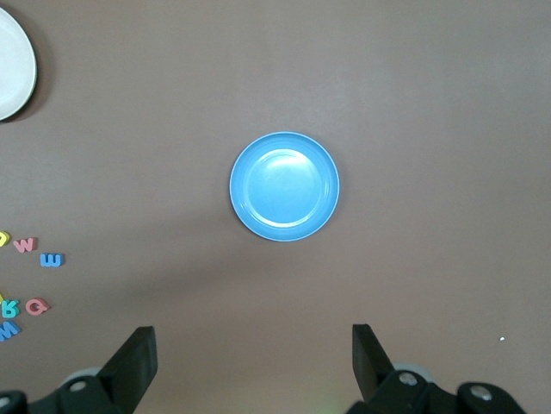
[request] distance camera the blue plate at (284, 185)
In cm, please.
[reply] 61.4 cm
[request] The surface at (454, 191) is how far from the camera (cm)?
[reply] 63.2 cm
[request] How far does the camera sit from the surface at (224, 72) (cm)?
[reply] 58.8 cm
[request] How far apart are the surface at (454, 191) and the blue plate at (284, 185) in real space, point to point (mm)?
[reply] 324 mm
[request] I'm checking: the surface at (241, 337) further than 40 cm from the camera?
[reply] Yes
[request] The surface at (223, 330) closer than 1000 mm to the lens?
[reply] Yes
